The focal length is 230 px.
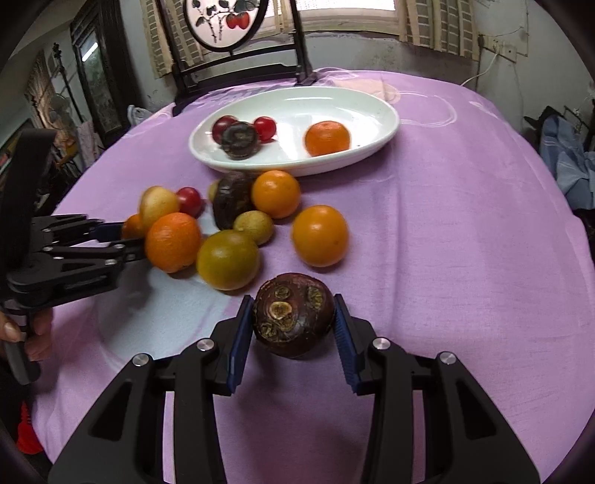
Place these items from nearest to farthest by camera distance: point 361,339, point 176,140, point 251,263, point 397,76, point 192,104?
point 361,339 → point 251,263 → point 176,140 → point 397,76 → point 192,104

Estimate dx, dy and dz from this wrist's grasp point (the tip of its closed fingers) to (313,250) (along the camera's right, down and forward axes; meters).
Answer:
(0.010, -0.032, 0.001)

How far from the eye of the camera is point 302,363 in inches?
4.31

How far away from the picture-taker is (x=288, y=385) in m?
0.103

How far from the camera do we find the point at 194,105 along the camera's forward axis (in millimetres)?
483

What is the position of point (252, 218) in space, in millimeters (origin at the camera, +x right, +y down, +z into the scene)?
(-29, -17, 153)

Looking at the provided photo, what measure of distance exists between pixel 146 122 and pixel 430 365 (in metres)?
0.702

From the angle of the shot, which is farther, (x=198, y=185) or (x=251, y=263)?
(x=198, y=185)

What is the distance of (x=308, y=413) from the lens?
92 mm

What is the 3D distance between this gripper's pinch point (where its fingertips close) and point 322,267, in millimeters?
29

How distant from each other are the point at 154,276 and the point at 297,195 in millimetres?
132

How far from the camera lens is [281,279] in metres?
0.113

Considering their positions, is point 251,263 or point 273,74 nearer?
point 251,263

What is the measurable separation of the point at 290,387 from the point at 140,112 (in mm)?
1379

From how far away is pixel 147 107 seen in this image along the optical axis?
1.197 meters

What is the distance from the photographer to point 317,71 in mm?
467

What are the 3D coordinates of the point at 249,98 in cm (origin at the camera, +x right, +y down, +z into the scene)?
(-7.3, -23.6, 31.4)

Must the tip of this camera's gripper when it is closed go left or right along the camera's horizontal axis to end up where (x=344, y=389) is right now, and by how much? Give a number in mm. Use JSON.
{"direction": "right", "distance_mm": 24}

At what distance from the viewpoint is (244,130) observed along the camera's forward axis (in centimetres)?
22.4

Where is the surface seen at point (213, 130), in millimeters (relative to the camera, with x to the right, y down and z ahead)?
(-98, -136, 241)

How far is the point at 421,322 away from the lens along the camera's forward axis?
0.109 m

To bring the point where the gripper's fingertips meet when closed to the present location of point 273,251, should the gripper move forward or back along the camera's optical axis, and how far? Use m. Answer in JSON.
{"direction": "forward", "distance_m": 0.030}

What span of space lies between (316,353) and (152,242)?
0.424ft

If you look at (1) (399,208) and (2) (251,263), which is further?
(1) (399,208)

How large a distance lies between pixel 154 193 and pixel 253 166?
0.082 meters

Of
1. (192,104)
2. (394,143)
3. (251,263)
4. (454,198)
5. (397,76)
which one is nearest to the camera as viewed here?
(251,263)

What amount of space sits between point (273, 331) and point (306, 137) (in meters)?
0.175
